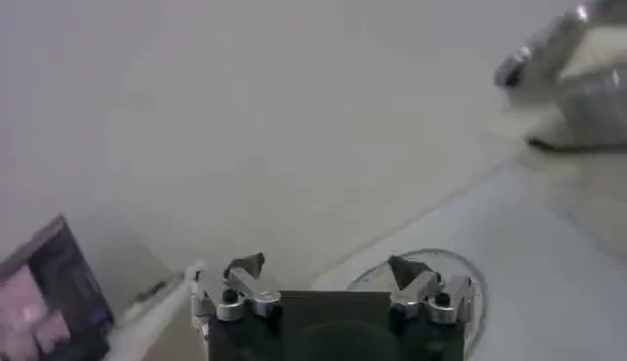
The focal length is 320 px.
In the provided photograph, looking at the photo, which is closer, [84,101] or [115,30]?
[115,30]

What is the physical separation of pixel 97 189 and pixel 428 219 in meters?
0.763

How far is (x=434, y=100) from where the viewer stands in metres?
0.623

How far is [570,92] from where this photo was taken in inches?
9.85

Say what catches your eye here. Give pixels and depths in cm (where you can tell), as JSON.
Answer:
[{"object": "cover", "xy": [371, 276], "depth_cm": 59.9}, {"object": "steamer", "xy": [577, 68]}]

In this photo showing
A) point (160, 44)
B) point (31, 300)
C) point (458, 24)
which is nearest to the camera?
point (458, 24)

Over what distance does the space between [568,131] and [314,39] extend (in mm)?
460

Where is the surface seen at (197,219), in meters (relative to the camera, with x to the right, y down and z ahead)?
(-0.268, 0.090, 0.761)

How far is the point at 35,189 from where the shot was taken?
0.789 metres

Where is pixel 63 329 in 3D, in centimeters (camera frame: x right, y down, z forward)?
(-53.1, 31.7, 68.7)

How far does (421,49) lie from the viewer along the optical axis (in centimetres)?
59.8

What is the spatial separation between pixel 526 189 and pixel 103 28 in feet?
2.814

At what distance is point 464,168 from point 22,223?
1074 millimetres

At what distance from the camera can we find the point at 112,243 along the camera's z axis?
0.808 metres

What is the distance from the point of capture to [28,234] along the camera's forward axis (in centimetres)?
83.0

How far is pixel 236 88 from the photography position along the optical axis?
2.170 feet

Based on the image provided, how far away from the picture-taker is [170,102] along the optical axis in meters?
0.686

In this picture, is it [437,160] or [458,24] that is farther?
[437,160]
